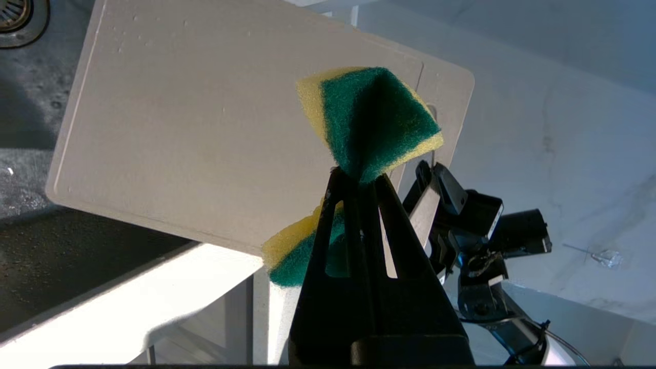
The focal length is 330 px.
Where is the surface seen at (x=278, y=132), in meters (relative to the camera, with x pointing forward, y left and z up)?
(0.325, 0.048, 0.055)

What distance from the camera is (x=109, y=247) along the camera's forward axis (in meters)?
0.404

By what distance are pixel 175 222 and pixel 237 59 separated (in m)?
0.168

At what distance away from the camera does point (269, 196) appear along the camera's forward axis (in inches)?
12.80

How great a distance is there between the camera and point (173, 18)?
1.043ft

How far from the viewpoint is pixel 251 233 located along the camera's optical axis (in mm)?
323

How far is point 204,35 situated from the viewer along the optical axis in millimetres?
320

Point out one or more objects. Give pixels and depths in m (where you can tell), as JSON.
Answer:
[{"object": "cutting board", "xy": [204, 122], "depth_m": 0.323}, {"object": "green-and-yellow sponge", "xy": [374, 121]}]

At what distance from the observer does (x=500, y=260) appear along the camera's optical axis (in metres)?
0.400

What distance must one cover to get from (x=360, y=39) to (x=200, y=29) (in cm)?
15.5

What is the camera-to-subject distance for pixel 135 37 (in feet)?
1.037

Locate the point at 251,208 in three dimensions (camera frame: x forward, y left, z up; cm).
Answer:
(32.4, 7.4, -1.9)

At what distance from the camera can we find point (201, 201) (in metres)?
0.323

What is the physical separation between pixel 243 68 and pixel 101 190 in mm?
179

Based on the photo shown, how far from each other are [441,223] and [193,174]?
10.33 inches
